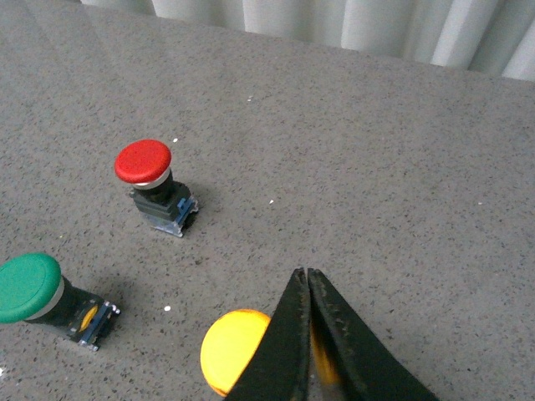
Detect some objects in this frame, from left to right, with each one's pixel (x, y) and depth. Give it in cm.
- green push button: [28, 281], 17.6 cm
- red push button: [142, 161], 22.5 cm
- yellow push button: [231, 342], 15.3 cm

